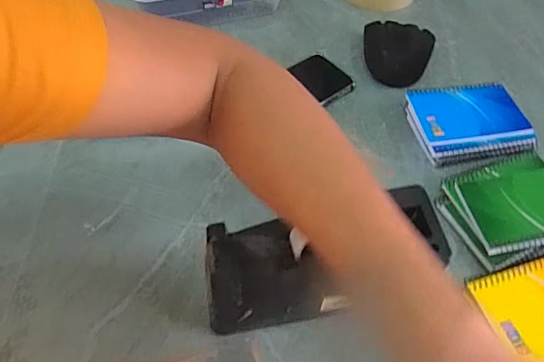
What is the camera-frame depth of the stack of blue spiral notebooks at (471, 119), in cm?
55.1
